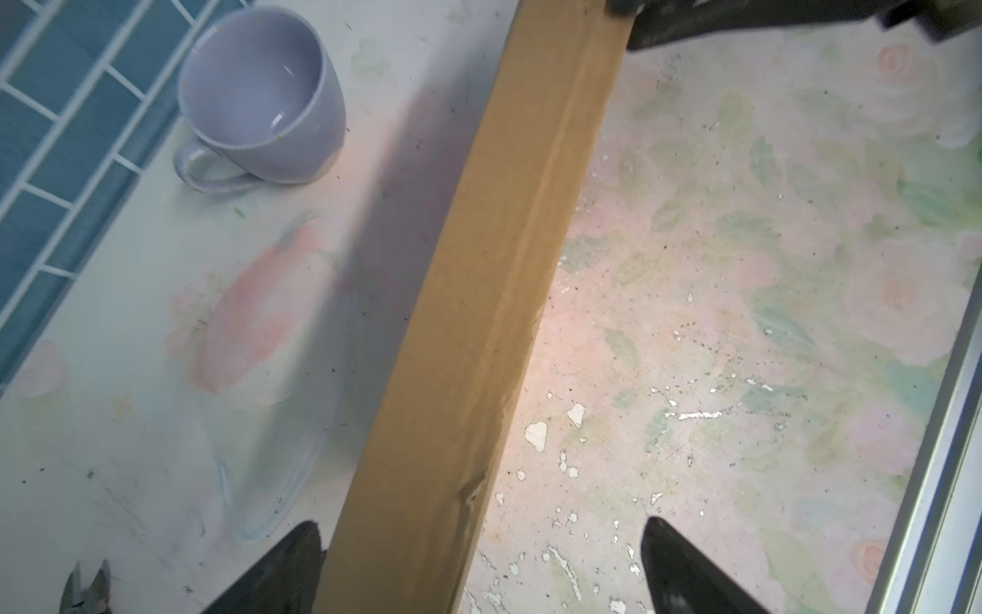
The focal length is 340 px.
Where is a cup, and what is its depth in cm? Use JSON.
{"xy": [261, 101], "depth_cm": 30.0}
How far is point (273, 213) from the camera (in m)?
0.322
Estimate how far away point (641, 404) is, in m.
0.268
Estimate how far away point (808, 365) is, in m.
0.263
